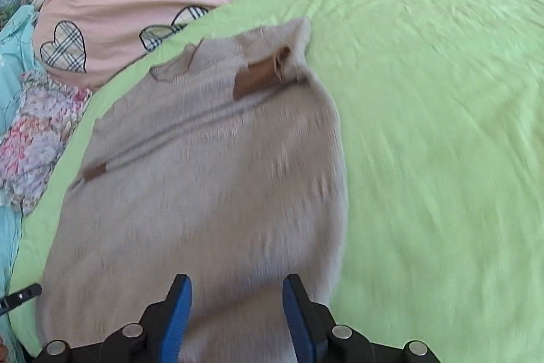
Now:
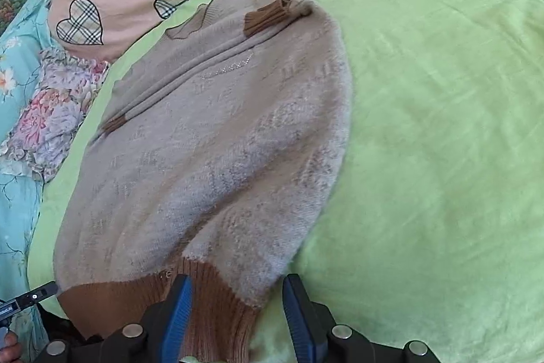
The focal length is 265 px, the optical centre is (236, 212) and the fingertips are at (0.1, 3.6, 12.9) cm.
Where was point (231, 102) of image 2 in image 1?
[219, 184]
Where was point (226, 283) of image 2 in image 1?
out of view
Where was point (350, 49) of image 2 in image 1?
[348, 150]
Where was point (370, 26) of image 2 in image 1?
[372, 118]
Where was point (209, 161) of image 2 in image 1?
[198, 261]
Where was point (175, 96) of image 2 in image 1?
[158, 158]
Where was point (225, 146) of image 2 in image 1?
[215, 248]
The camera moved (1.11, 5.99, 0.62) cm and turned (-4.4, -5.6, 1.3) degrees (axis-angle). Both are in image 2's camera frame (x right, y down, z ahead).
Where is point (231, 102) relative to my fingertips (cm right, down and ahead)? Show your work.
Match in image 1: (219, 184)
Lens distortion: too large to triangulate
Estimated depth ≈ 24.0 cm
Right of the camera ≈ -0.4 cm
Down from the camera ≈ -10.6 cm
Offset = (right, down, depth) − fingertips = (-0.4, -10.6, 24.0) − (0.1, 3.6, 12.9) = (-0.5, -14.2, 11.1) cm
Would the fingertips close on that exact spot? no
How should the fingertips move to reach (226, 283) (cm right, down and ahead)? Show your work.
Match in image 1: out of view, so can't triangulate
Estimated depth ≈ 13.3 cm
Right of the camera = (x − centre x) × depth ÷ focal length = (226 − 236) × 13.3 ÷ 265 = -0.5 cm
Down from the camera = (y − centre y) × depth ÷ focal length = (283 − 212) × 13.3 ÷ 265 = 3.6 cm
Offset = (right, down, depth) − fingertips = (-0.5, 3.6, 13.3) − (0.1, 3.6, 12.9) = (-0.6, 0.0, 0.4) cm
Would the fingertips close on that exact spot? yes
